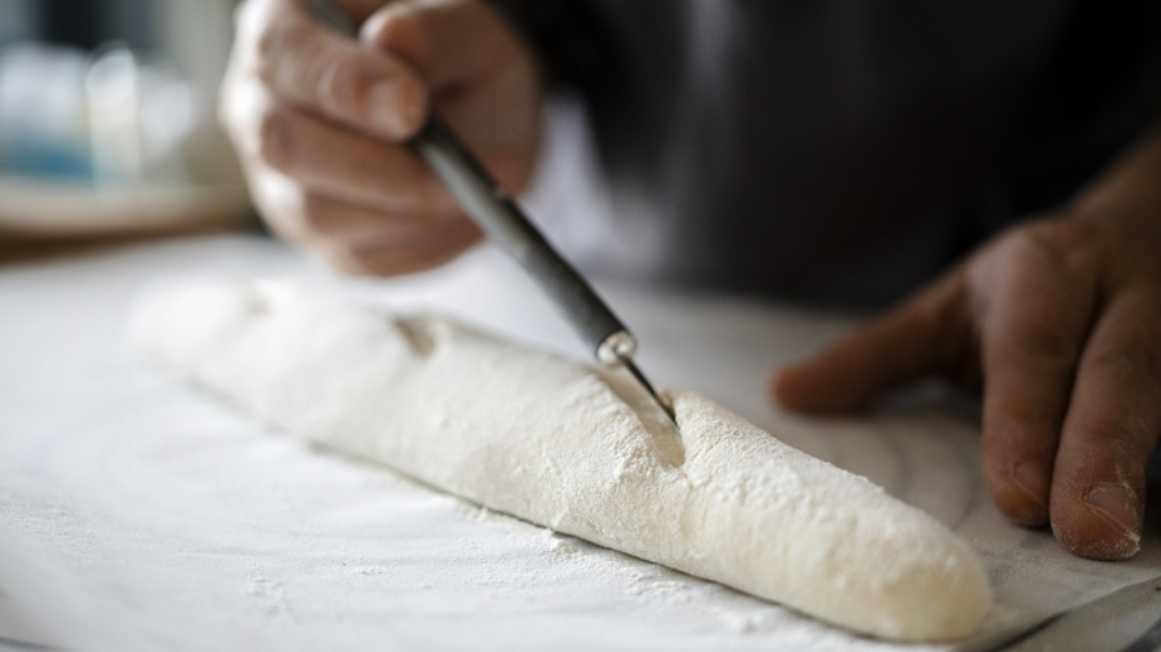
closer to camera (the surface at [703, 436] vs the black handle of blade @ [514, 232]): surface at [703, 436]
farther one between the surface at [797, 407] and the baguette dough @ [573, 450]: surface at [797, 407]
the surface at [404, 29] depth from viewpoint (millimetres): 402
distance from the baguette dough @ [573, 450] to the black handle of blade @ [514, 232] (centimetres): 7
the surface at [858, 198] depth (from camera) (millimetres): 518
